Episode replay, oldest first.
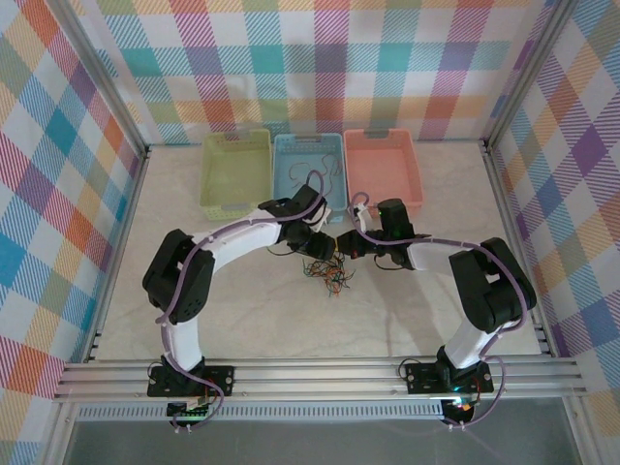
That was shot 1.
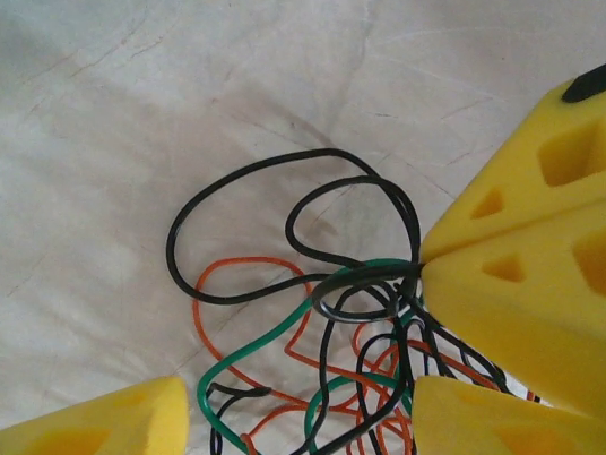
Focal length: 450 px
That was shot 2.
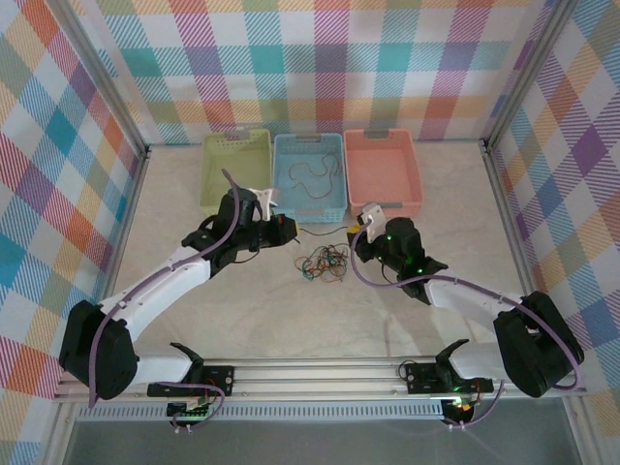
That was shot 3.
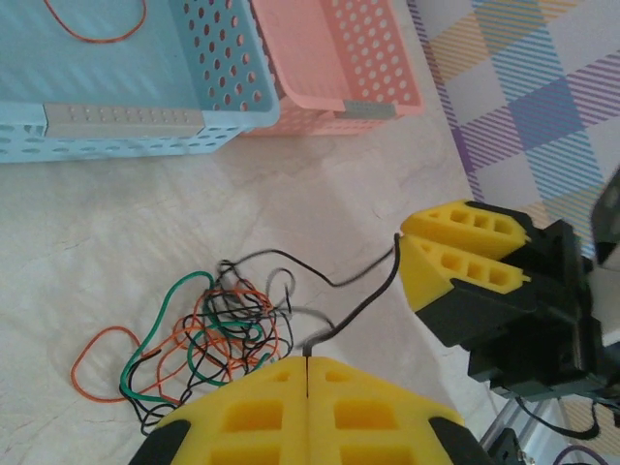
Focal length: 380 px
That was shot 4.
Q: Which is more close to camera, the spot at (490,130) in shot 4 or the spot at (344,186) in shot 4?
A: The spot at (344,186) in shot 4 is nearer the lens.
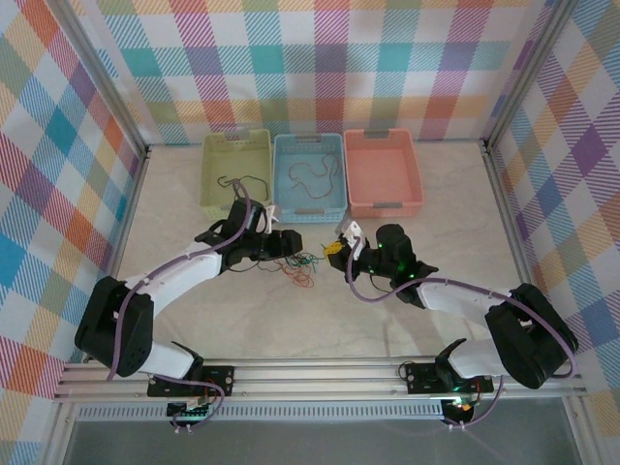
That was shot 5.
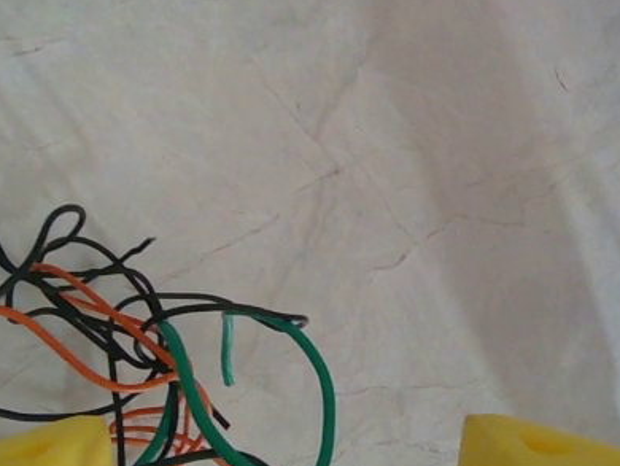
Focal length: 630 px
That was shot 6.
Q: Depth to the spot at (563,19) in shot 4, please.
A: 57.5 cm, roughly.
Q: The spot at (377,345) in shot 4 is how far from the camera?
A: About 39.1 cm.
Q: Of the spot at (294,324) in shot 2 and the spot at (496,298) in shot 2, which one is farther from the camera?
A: Probably the spot at (294,324) in shot 2.
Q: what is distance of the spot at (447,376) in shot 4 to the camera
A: 45.8 cm, roughly.
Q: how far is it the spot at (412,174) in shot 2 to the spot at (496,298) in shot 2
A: Approximately 10.6 cm.
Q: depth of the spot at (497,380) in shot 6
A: 33.0 cm from the camera.
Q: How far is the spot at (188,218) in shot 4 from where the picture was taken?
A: The spot at (188,218) in shot 4 sits about 29.0 cm away.
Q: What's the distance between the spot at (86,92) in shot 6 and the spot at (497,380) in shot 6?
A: Roughly 25.0 cm.
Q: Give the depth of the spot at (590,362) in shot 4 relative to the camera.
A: 17.2 cm from the camera.
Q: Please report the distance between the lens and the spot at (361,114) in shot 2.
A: Roughly 15.7 cm.
